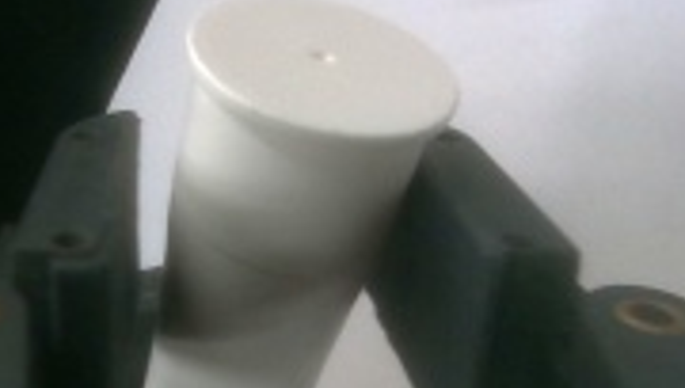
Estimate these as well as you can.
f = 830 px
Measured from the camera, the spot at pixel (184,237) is 101 millimetres away.
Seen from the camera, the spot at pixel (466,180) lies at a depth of 84 millimetres.
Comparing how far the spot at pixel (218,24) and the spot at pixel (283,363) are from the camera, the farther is the spot at pixel (283,363).
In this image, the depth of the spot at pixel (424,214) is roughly 85 millimetres.
